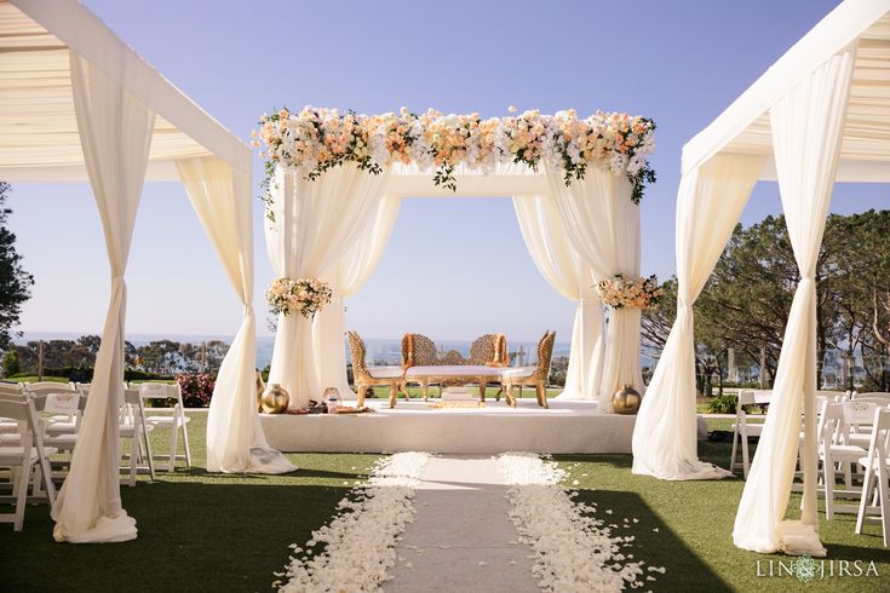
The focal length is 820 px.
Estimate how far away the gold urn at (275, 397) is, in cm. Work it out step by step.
Edges: (275, 383), (275, 414)
Physical span ~ 32.0 cm
Span in pixels = 414 - 383 = 31 px
Distance = focal length * physical span / span in pixels = 820 * 32.0 / 31 = 846.5 cm
